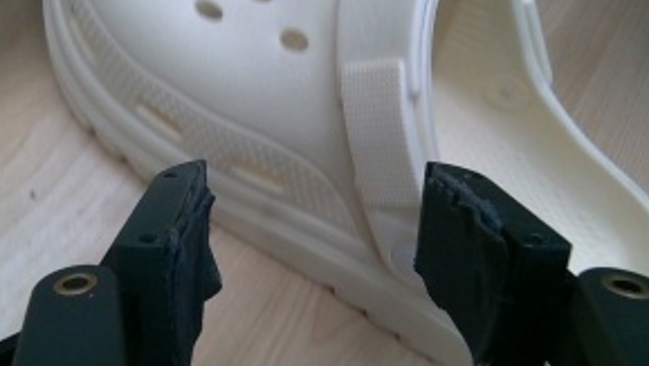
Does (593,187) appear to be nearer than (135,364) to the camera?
No

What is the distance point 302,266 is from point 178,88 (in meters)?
0.076

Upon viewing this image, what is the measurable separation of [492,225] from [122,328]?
0.059 meters

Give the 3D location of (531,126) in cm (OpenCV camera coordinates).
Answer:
(7.5, -2.1, 19.0)

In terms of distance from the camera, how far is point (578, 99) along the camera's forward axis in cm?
27.9

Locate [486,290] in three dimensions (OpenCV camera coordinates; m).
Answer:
(0.026, 0.018, 0.082)

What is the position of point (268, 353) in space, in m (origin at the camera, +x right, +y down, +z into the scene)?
(-0.020, 0.061, 0.170)

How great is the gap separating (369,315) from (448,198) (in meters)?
0.100

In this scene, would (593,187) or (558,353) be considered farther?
(593,187)

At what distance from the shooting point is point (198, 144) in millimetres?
149

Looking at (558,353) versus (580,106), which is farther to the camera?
(580,106)

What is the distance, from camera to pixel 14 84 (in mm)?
172

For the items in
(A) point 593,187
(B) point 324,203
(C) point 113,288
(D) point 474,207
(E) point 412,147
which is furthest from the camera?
(A) point 593,187

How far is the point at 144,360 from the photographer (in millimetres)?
74

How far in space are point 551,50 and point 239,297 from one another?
224 mm

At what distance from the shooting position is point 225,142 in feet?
0.474

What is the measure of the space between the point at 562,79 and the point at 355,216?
0.191 metres

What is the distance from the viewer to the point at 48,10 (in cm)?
16.2

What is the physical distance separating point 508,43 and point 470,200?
0.330 ft

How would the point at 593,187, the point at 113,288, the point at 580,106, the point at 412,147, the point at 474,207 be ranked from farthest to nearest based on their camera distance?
the point at 580,106 → the point at 593,187 → the point at 412,147 → the point at 474,207 → the point at 113,288

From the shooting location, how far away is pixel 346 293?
178 mm

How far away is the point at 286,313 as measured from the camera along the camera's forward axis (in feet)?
0.583

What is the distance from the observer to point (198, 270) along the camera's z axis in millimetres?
88
